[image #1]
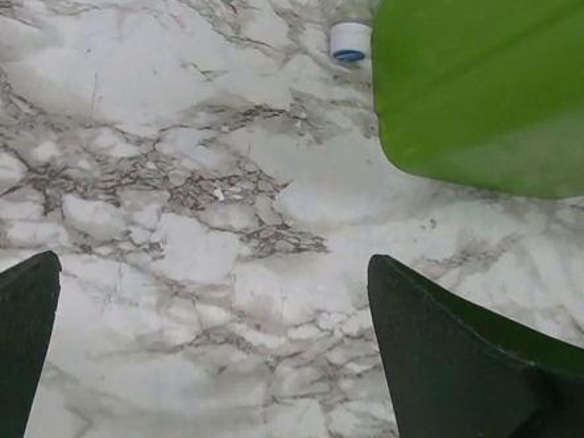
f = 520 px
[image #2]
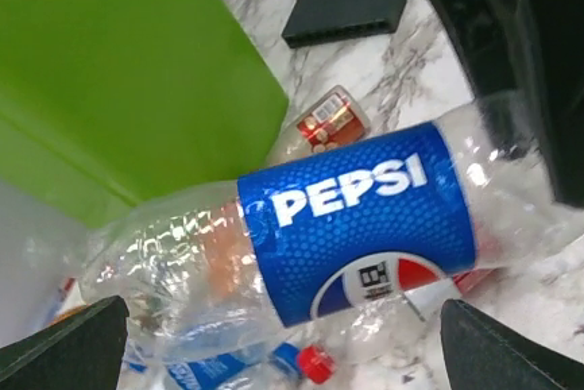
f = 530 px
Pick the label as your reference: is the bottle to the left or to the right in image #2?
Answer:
left
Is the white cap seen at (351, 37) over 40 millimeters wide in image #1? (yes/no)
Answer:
no
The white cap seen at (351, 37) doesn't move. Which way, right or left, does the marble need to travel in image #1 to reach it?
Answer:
right
